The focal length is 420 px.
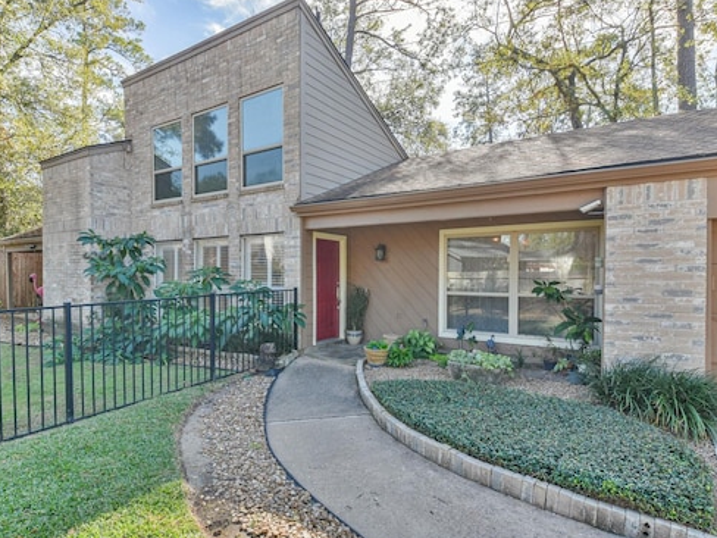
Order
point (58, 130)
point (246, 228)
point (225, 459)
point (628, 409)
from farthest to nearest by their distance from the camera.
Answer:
point (58, 130) → point (246, 228) → point (628, 409) → point (225, 459)

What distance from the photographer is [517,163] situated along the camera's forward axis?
6.45 m

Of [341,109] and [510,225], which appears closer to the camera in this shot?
[510,225]

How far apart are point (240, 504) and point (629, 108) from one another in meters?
16.3

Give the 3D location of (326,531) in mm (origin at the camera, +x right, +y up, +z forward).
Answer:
(-197, -1606, 2518)

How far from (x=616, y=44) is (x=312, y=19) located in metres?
10.6

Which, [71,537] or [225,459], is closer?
[71,537]

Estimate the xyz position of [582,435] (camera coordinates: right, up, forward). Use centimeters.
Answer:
(180, -135, 343)

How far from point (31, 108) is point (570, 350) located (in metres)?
15.7

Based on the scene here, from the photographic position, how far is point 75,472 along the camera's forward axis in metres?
2.99

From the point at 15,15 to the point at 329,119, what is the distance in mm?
11061

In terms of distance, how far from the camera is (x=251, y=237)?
326 inches

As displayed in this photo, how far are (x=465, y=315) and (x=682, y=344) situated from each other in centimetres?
326

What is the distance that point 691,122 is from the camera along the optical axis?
6.46m

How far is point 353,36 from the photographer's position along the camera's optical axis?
15.3 m

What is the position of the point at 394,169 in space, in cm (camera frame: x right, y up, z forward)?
(73, 205, 891)

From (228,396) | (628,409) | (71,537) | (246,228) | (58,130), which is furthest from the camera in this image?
(58,130)

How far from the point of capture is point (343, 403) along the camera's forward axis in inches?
190

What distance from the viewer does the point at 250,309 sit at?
6.69 meters

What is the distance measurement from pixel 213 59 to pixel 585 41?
11527mm

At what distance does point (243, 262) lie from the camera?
8.35 metres

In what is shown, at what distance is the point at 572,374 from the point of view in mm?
5415

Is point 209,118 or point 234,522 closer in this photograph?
point 234,522
